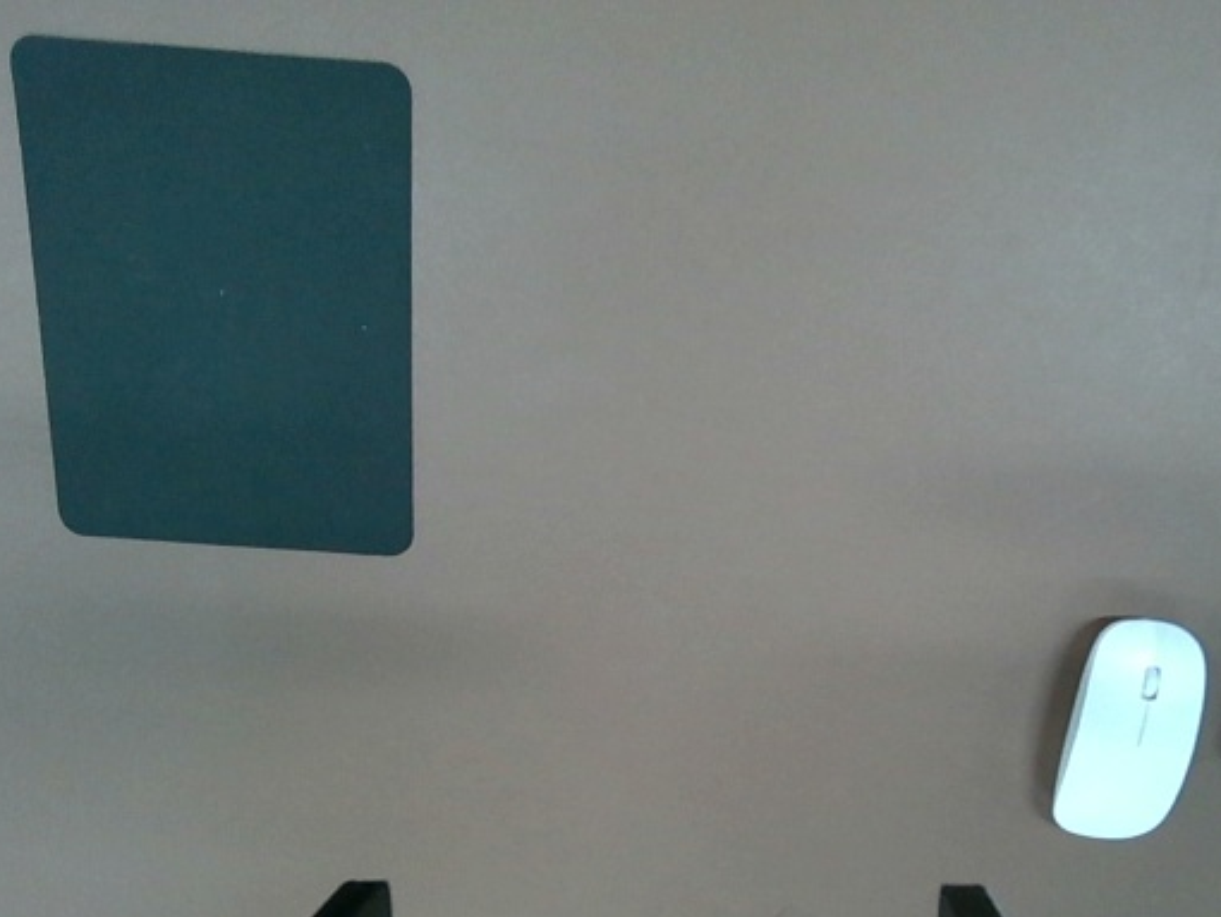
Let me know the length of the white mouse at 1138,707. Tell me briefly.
Taking its longest dimension, the white mouse at 1138,707 measures about 109 mm.
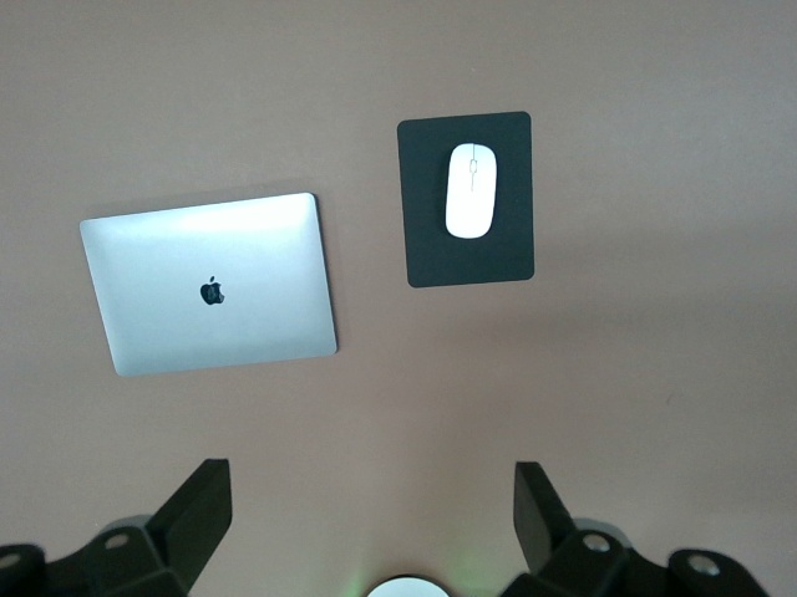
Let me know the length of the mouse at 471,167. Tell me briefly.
Taking its longest dimension, the mouse at 471,167 measures about 112 mm.
